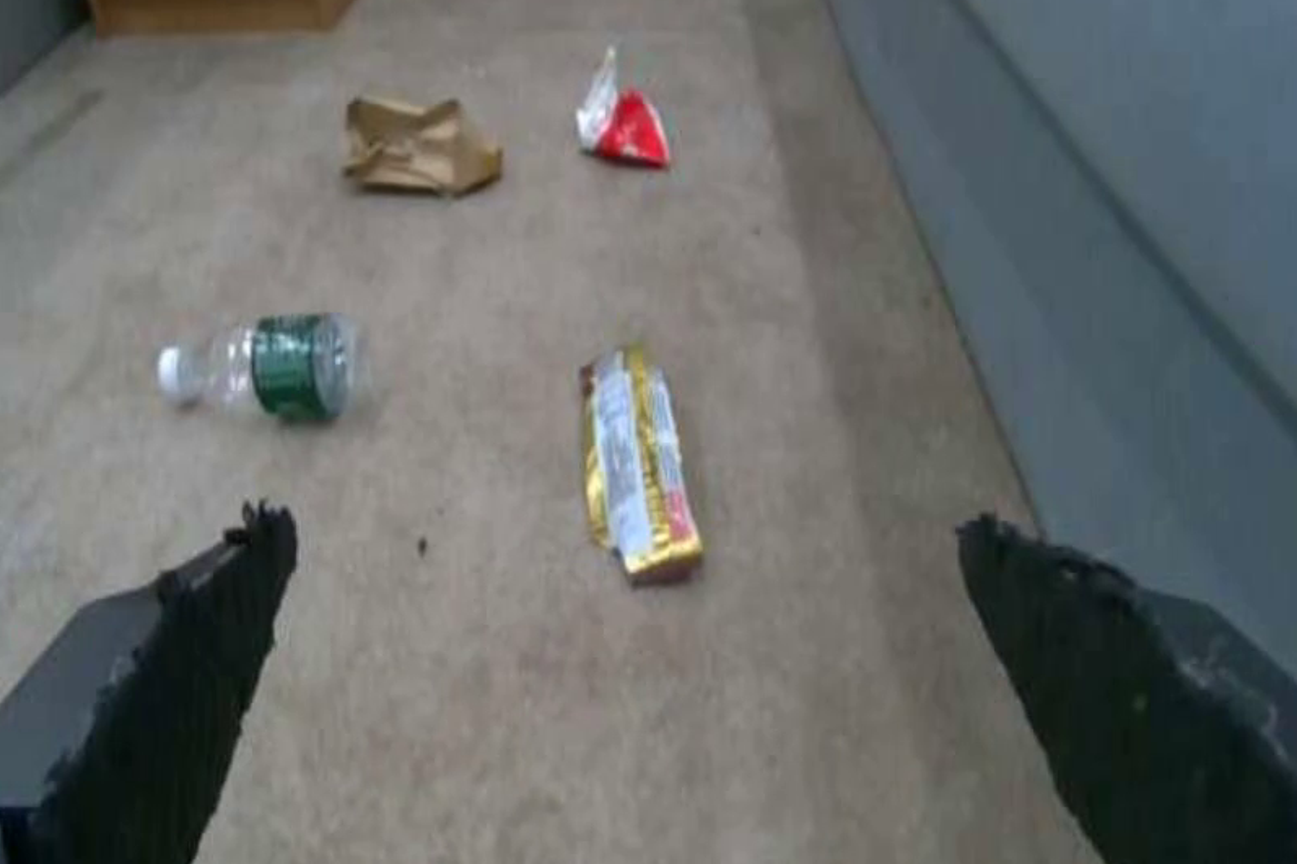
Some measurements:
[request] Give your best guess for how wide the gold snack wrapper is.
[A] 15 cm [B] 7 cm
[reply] [B]
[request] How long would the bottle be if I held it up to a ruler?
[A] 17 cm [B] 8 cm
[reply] [A]
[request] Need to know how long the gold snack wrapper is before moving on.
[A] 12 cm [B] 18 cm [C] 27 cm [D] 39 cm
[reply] [B]
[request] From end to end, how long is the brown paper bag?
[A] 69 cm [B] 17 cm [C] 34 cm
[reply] [B]
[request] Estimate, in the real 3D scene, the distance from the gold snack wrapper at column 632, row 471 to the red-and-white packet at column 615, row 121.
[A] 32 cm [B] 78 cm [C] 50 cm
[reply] [C]
